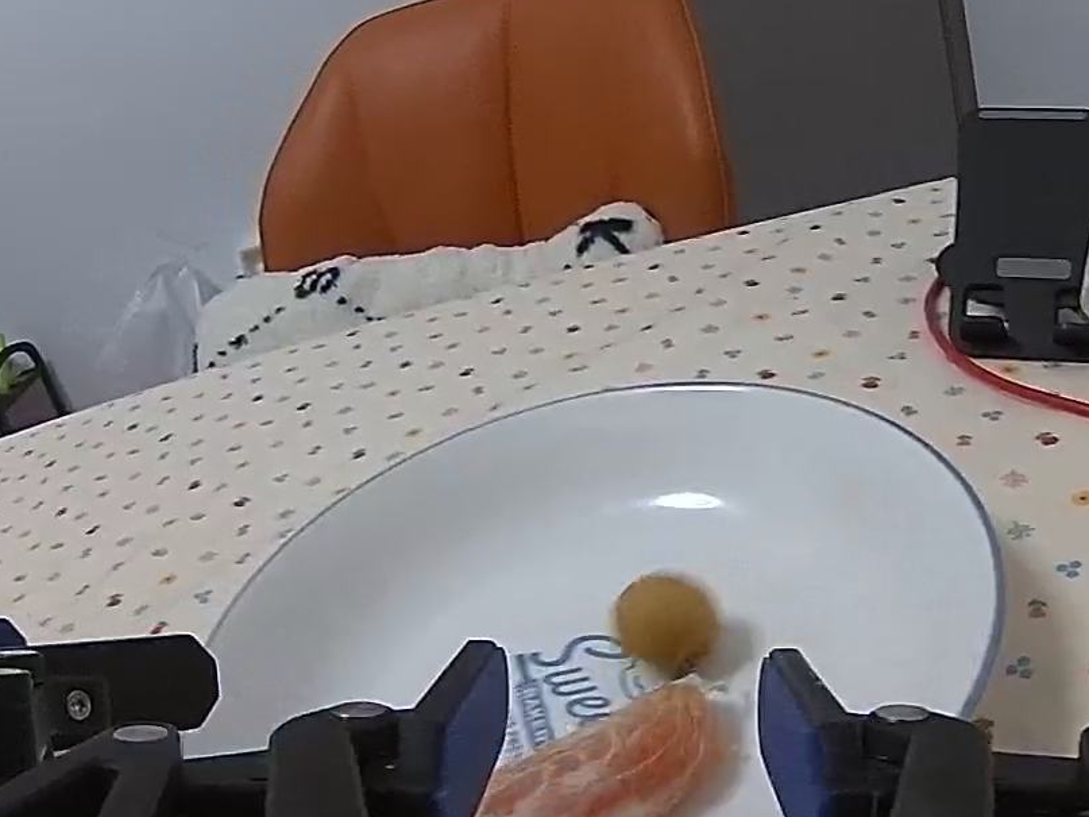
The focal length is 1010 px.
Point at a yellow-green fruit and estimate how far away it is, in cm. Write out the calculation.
Position in the image: (663, 616)
Edge pixels: (620, 594), (713, 647)
Span in pixels = √((713 − 620)² + (647 − 594)²) = 107 px
Actual span ≈ 2.7 cm
Depth = focal length × actual span ÷ span in pixels = 1010 × 2.7 ÷ 107 = 25.5 cm
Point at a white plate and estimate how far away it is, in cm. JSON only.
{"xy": [835, 536], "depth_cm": 27.1}
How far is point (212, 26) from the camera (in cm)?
157.9
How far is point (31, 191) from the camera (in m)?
1.671
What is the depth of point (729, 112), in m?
1.721
